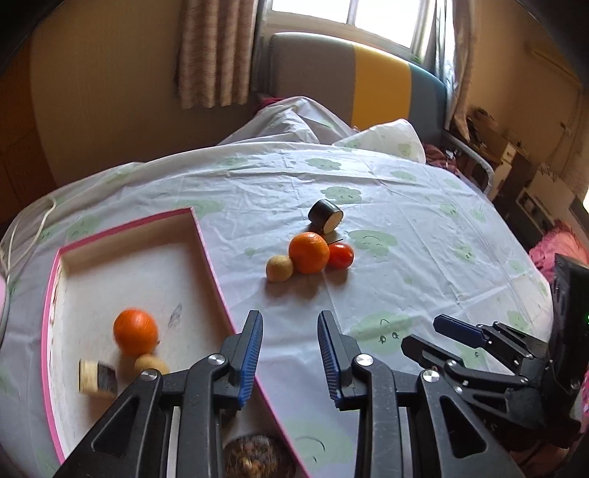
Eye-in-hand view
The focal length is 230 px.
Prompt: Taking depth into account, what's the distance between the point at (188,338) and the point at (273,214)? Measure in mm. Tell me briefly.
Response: It's about 180 mm.

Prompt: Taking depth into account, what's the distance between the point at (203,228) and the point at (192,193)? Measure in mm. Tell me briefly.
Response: It's about 77 mm.

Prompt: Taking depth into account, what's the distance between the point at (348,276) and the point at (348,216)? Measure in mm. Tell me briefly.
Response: It's about 101 mm.

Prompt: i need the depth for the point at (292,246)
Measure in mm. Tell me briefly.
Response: It's roughly 217 mm from the lens.

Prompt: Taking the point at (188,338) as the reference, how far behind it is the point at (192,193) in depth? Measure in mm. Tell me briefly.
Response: I'd say 126 mm.

